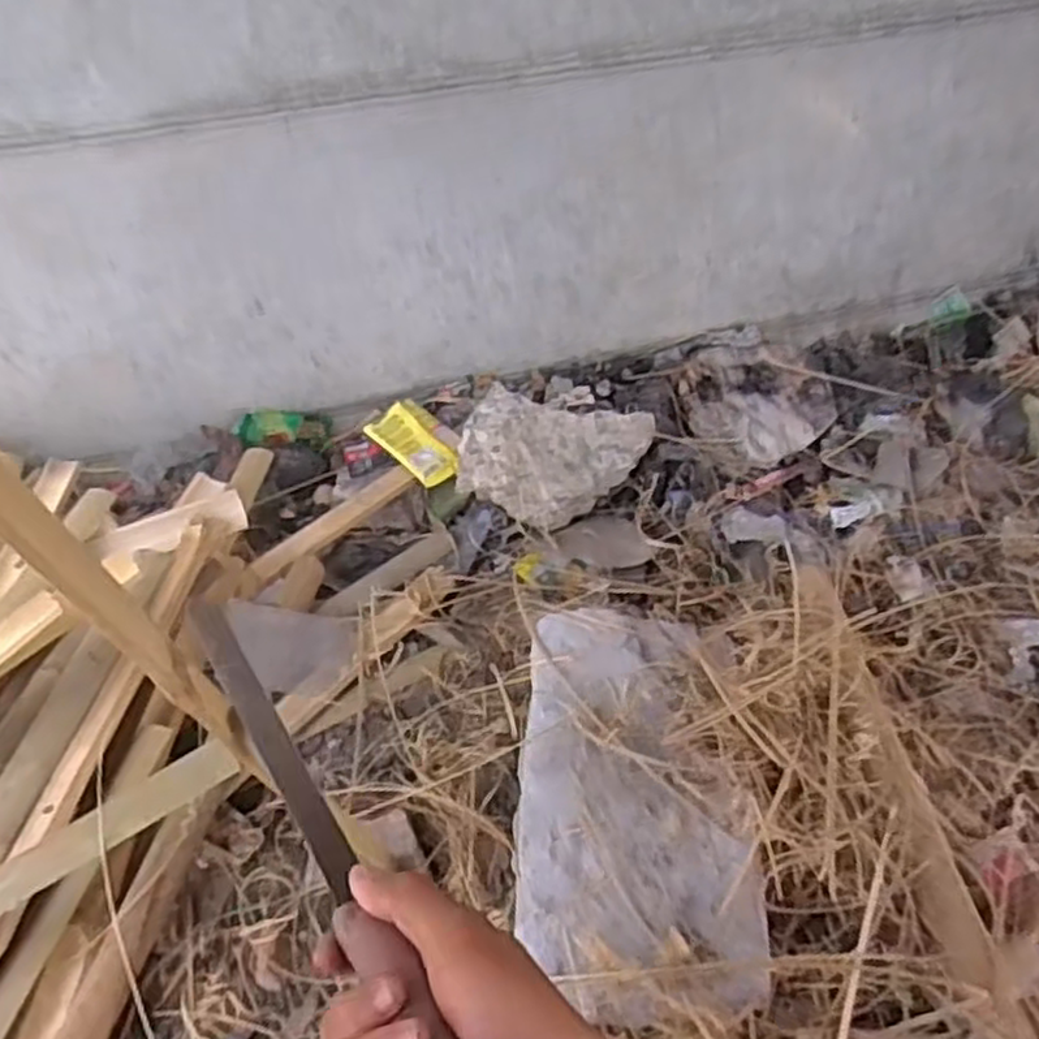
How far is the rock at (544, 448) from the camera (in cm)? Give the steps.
Edges: (461, 429), (638, 463)
Actual size ≈ 22.4 cm
Apparent size = √((638 − 461)² + (463 − 429)²) = 180 px
Focal length ≈ 920 px
Depth = focal length × actual size ÷ apparent size = 920 × 22.4 ÷ 180 = 114.5 cm
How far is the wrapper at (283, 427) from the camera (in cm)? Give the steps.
Edges: (236, 427), (331, 430)
Actual size ≈ 12.6 cm
Apparent size = √((331 − 236)² + (430 − 427)²) = 95 px
Depth = focal length × actual size ÷ apparent size = 920 × 12.6 ÷ 95 = 122.0 cm
